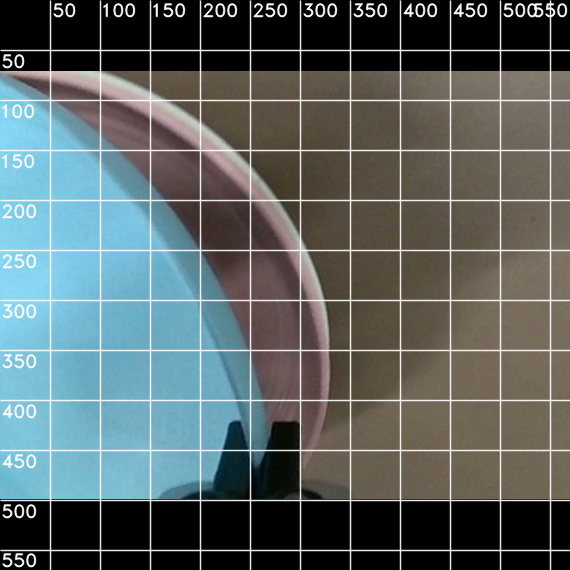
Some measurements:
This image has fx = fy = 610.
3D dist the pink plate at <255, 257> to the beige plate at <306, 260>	0.8 inches
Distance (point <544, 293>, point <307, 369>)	3.5 inches
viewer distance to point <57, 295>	7.1 inches
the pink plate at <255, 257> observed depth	7.8 inches
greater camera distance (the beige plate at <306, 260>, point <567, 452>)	point <567, 452>
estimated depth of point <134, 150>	7.4 inches
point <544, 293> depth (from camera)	8.6 inches
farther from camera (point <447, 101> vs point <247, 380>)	point <447, 101>
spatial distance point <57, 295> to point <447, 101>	5.3 inches
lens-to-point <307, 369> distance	8.0 inches
